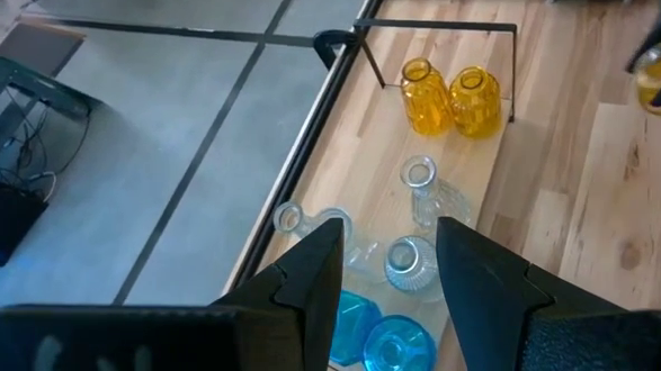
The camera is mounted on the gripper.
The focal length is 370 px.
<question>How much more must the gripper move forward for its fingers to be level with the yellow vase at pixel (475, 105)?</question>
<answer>33.6 cm in the pointing direction.</answer>
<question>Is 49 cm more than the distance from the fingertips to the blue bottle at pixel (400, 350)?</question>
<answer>yes</answer>
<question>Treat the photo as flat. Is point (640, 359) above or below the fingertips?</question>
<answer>In the photo, point (640, 359) is below the fingertips.</answer>
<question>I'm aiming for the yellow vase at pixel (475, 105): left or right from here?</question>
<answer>I'd say right.</answer>
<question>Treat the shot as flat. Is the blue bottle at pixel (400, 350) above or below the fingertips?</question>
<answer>The blue bottle at pixel (400, 350) appears below the fingertips in the shot.</answer>
